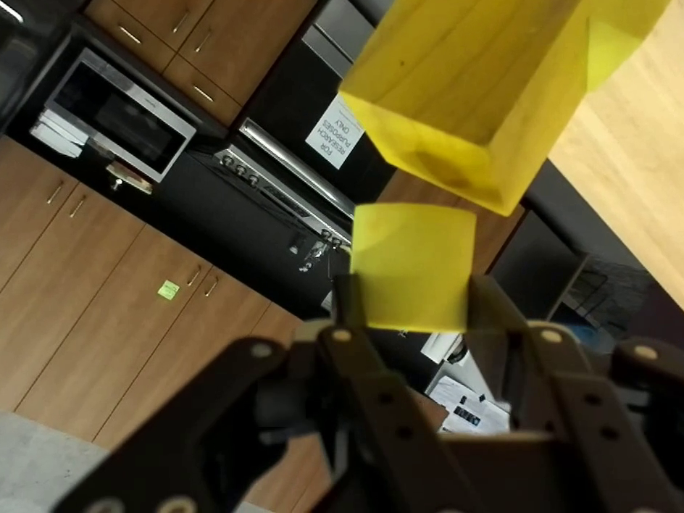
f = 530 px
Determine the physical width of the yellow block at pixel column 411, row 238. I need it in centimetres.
4 centimetres
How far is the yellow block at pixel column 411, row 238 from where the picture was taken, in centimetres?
16 centimetres
